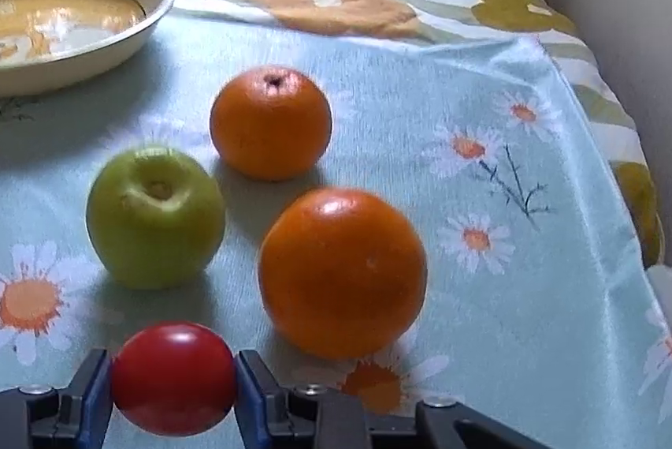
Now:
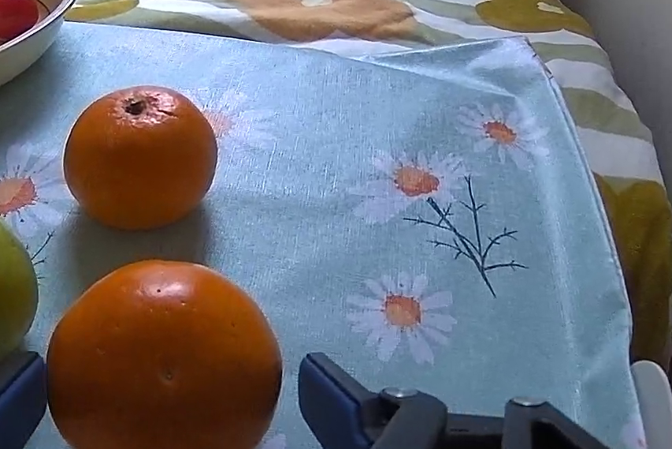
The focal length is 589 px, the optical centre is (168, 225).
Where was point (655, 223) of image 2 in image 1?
[641, 199]
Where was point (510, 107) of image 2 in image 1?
[529, 94]
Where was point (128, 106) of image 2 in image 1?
[270, 81]
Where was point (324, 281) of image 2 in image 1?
[418, 218]
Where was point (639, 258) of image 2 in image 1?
hidden
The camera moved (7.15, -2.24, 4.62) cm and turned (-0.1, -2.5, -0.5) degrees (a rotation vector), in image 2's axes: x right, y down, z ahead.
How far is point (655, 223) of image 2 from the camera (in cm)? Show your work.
In image 1: (641, 199)
Lens distortion: too large to triangulate
Estimated depth ≈ 41.5 cm
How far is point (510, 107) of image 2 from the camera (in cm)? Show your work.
In image 1: (529, 94)
Lens distortion: too large to triangulate
Estimated depth ≈ 28.2 cm
